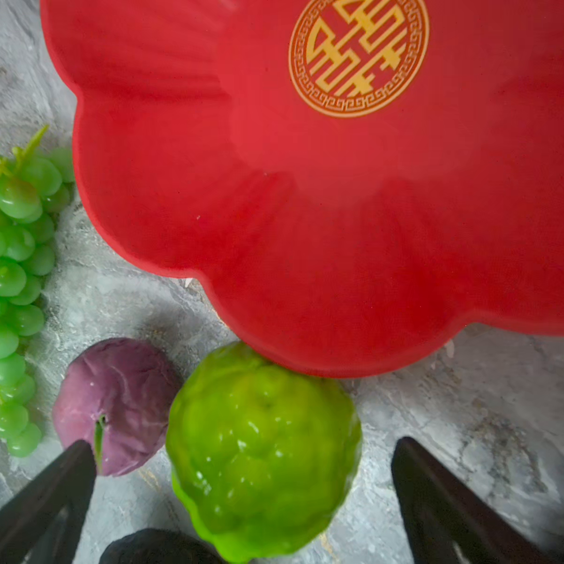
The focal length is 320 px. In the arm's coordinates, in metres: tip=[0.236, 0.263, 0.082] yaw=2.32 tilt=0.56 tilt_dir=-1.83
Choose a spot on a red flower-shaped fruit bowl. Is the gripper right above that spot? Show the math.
Red flower-shaped fruit bowl: at (399, 171)
Going straight down, the gripper lands at: (236, 456)
Error right in the image ≈ 0.055 m
Error up in the image ≈ 0.094 m
Image right, in the arm's axes = (cos(yaw), sin(yaw)) = (cos(2.32), sin(2.32)) = (-0.681, 0.732)
Image up, in the arm's axes = (-sin(yaw), cos(yaw)) = (-0.732, -0.681)
Move = error right × image right + error up × image up = 0.055 × (-0.681, 0.732) + 0.094 × (-0.732, -0.681) = (-0.106, -0.024) m
New position = tip + move = (0.236, 0.263) + (-0.106, -0.024) = (0.130, 0.239) m
Distance to move = √((-0.106)² + (-0.024)²) = 0.109 m
Lined up (within 0.02 m)? 0.109 ≥ 0.02, so no
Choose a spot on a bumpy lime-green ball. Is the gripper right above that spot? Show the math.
Bumpy lime-green ball: at (264, 435)
Going straight down, the gripper lands at: (236, 456)
Error right in the image ≈ 0.009 m
Error up in the image ≈ 0.007 m
Image right, in the arm's axes = (cos(yaw), sin(yaw)) = (cos(2.32), sin(2.32)) = (-0.681, 0.732)
Image up, in the arm's axes = (-sin(yaw), cos(yaw)) = (-0.732, -0.681)
Move = error right × image right + error up × image up = 0.009 × (-0.681, 0.732) + 0.007 × (-0.732, -0.681) = (-0.011, 0.002) m
New position = tip + move = (0.236, 0.263) + (-0.011, 0.002) = (0.225, 0.265) m
Distance to move = √((-0.011)² + 0.002²) = 0.011 m
Lined up (within 0.02 m)? 0.011 < 0.02, so yes
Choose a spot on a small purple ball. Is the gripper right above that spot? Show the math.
Small purple ball: at (120, 384)
Going straight down, the gripper lands at: (236, 456)
Error right in the image ≈ -0.062 m
Error up in the image ≈ 0.007 m
Image right, in the arm's axes = (cos(yaw), sin(yaw)) = (cos(2.32), sin(2.32)) = (-0.681, 0.732)
Image up, in the arm's axes = (-sin(yaw), cos(yaw)) = (-0.732, -0.681)
Move = error right × image right + error up × image up = -0.062 × (-0.681, 0.732) + 0.007 × (-0.732, -0.681) = (0.037, -0.050) m
New position = tip + move = (0.236, 0.263) + (0.037, -0.050) = (0.273, 0.213) m
Distance to move = √(0.037² + (-0.050)²) = 0.062 m
Lined up (within 0.02 m)? 0.062 ≥ 0.02, so no
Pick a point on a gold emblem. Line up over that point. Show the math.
Gold emblem: at (358, 42)
Going straight down, the gripper lands at: (236, 456)
Error right in the image ≈ 0.038 m
Error up in the image ≈ 0.151 m
Image right, in the arm's axes = (cos(yaw), sin(yaw)) = (cos(2.32), sin(2.32)) = (-0.681, 0.732)
Image up, in the arm's axes = (-sin(yaw), cos(yaw)) = (-0.732, -0.681)
Move = error right × image right + error up × image up = 0.038 × (-0.681, 0.732) + 0.151 × (-0.732, -0.681) = (-0.136, -0.075) m
New position = tip + move = (0.236, 0.263) + (-0.136, -0.075) = (0.100, 0.188) m
Distance to move = √((-0.136)² + (-0.075)²) = 0.155 m
Lined up before moving (within 0.02 m)? 0.155 ≥ 0.02, so no
